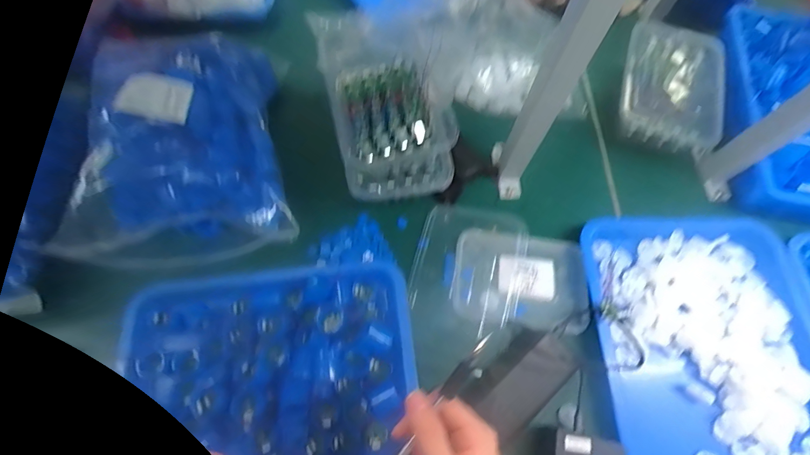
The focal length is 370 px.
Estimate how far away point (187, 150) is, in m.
0.417
